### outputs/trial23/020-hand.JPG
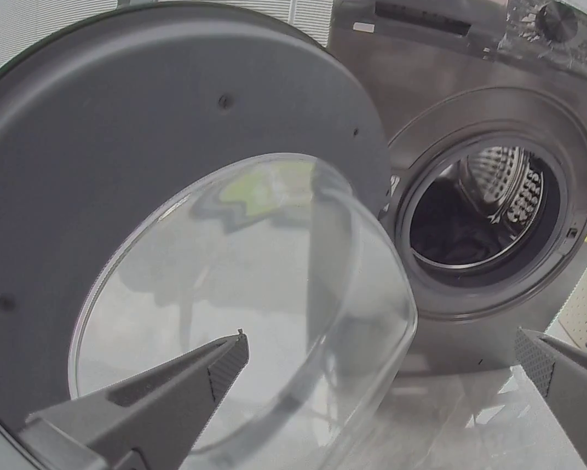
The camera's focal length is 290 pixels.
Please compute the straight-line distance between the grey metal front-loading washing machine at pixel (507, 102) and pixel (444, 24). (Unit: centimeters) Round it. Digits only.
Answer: 14
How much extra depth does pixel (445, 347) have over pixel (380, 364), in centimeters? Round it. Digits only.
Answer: 28
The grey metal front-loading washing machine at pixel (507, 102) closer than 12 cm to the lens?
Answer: no
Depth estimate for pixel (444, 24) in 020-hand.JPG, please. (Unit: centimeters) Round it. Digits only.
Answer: 24
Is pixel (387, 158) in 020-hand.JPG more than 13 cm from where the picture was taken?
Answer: yes
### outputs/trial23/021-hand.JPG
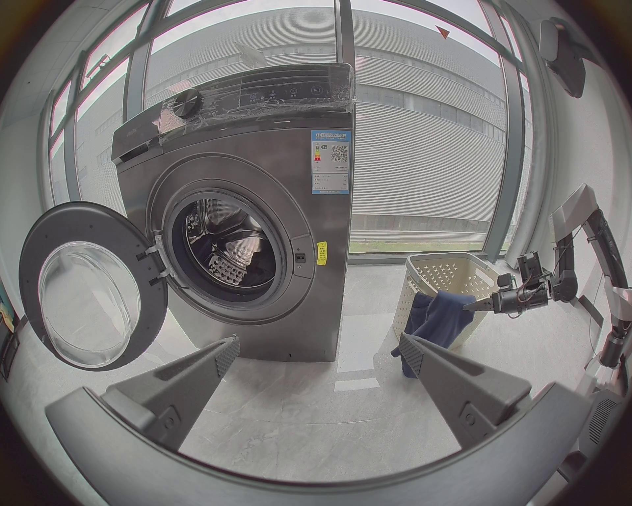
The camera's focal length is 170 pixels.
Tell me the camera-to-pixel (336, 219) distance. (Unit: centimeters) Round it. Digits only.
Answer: 32
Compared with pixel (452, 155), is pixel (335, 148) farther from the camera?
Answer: no
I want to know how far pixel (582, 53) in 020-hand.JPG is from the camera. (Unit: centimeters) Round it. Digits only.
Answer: 20
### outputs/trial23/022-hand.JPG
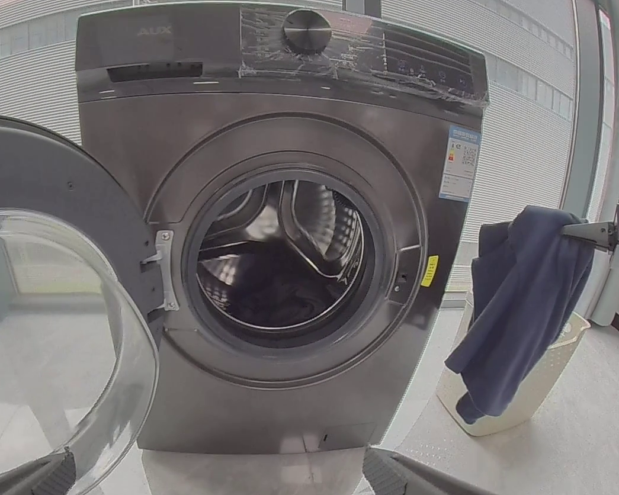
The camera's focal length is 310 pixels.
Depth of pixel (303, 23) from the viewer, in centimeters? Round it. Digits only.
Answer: 35
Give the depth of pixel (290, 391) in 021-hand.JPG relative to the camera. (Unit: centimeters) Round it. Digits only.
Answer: 49
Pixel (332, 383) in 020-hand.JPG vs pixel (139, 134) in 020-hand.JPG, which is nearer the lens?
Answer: pixel (139, 134) in 020-hand.JPG
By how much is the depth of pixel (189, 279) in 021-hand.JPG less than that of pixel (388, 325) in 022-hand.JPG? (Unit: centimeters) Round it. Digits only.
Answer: 15
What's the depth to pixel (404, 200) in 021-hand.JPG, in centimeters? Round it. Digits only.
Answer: 108
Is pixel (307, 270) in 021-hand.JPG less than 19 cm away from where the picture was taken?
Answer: no
